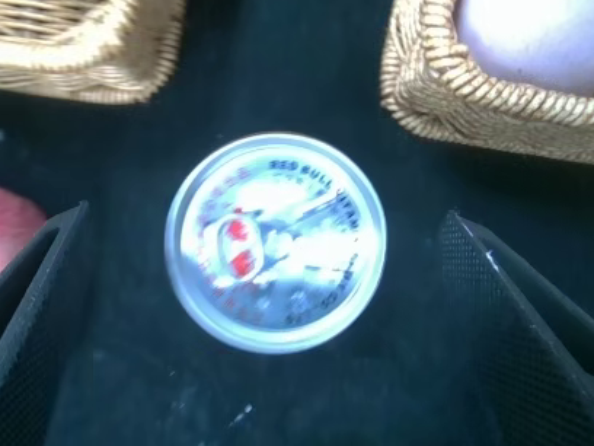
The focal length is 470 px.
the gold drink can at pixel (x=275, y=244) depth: 13.0 cm
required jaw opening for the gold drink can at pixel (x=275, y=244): 6.0 cm
